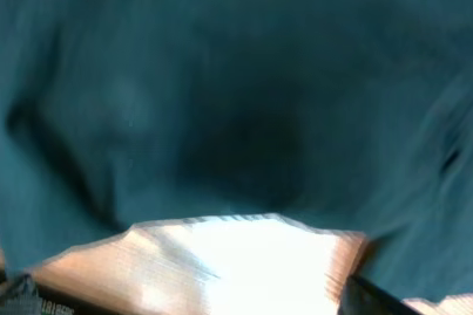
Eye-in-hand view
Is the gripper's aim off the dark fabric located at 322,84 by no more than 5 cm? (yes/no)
No

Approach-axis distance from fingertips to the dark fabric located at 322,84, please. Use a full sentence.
Only counting the approach direction, the dark fabric located at 322,84 is forward of the fingertip plane by 16.4 cm.

